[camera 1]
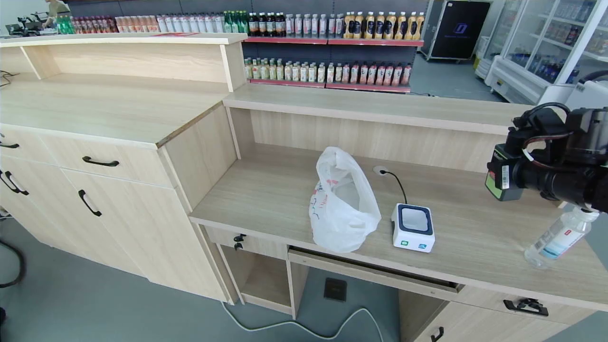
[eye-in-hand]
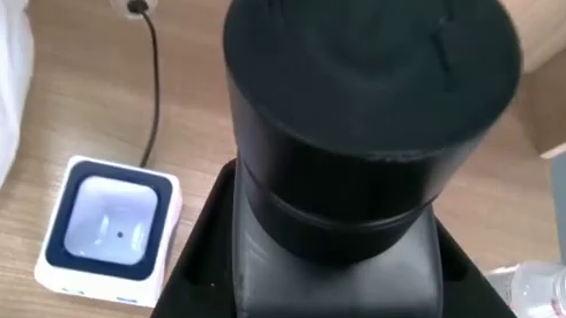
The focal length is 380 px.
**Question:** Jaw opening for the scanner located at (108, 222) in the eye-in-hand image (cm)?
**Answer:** 10.0 centimeters

